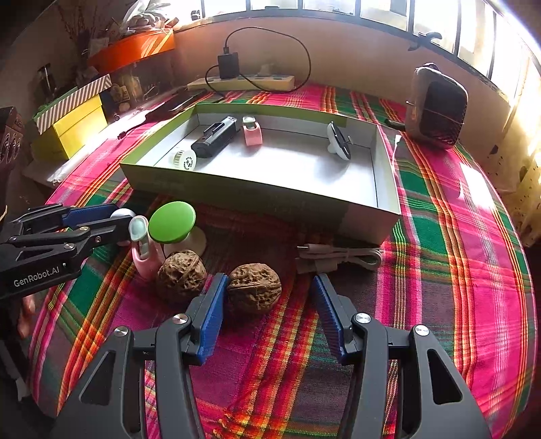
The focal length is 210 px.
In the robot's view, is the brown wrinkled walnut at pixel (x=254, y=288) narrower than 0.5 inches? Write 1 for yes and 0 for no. 0
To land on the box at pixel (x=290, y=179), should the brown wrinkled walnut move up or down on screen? Up
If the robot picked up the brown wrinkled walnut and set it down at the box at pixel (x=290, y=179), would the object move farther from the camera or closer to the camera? Farther
